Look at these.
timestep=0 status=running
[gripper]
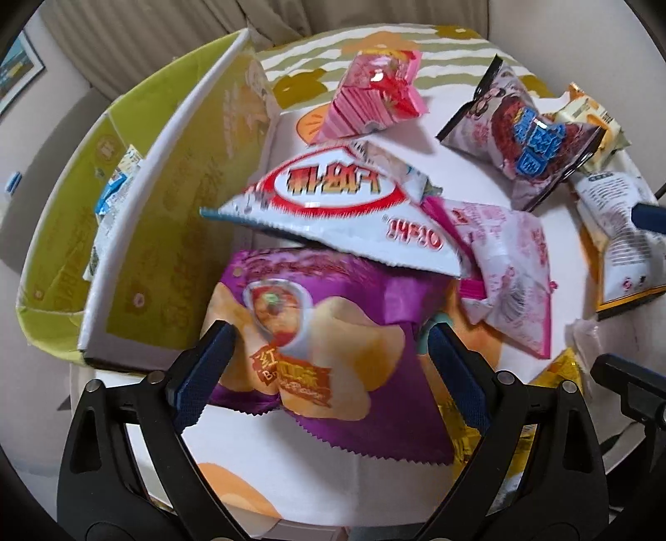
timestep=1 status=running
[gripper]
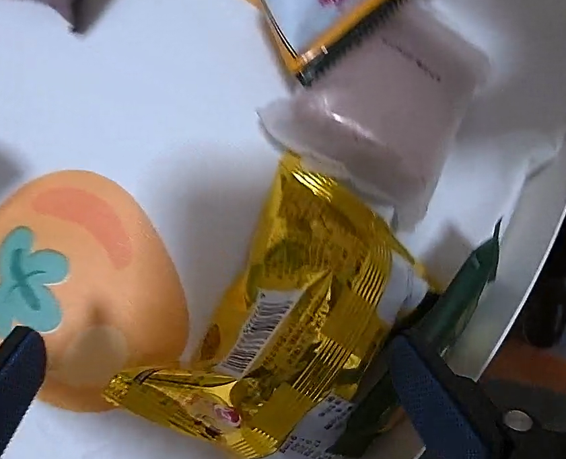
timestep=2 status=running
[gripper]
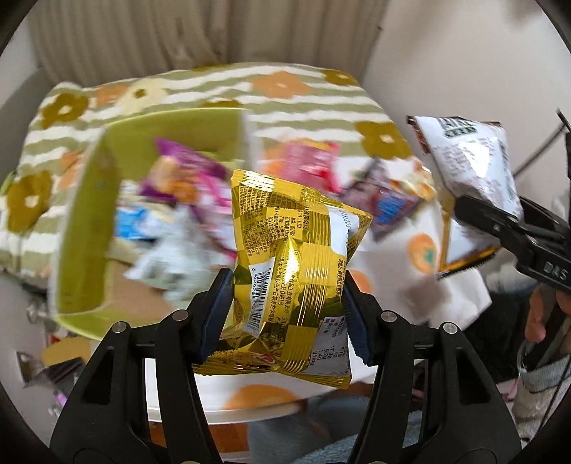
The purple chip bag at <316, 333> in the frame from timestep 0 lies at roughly nine centimetres from the camera.
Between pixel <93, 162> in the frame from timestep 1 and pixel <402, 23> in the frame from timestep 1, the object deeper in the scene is pixel <402, 23> in the frame from timestep 1.
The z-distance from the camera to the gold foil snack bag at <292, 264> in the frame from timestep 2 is nine centimetres.
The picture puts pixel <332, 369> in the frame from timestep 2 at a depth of nine centimetres.
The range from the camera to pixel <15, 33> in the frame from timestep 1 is sixteen centimetres.
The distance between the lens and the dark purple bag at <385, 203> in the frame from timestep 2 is thirty-six centimetres.
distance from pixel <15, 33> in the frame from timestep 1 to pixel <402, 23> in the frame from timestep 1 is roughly twenty centimetres
